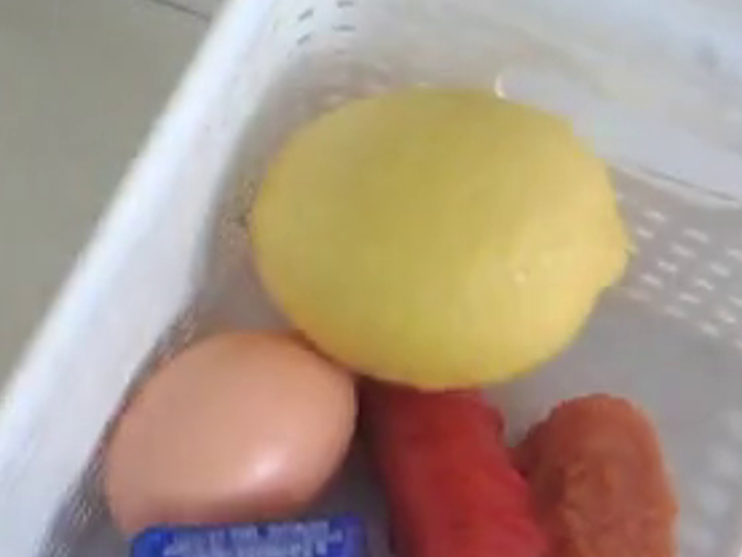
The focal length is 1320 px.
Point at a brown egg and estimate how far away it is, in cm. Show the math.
Pixel: (237, 432)
Edges: (110, 440), (356, 415)
Apparent size = √((356 − 110)² + (440 − 415)²) = 247 px
Physical size ≈ 4.7 cm
Depth = focal length × physical size / apparent size = 1320 × 4.7 / 247 = 25.1 cm
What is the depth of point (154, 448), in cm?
24.7
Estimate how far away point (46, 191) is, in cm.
30.0
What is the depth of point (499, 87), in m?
0.252
